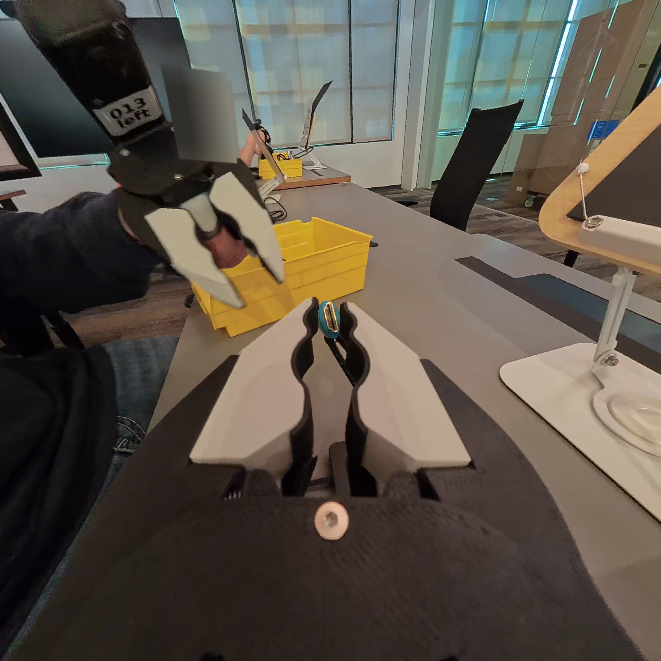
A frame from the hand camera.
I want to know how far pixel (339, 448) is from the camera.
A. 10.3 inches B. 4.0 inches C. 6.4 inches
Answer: A
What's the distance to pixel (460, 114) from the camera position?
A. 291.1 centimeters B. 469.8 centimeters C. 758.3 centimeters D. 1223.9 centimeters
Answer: B
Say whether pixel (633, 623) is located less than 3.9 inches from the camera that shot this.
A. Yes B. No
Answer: B
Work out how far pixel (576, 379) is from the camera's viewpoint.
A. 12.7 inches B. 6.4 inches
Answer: A
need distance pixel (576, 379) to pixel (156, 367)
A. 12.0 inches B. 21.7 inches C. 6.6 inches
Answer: B
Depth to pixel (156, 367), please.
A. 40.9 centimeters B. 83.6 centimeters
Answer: A
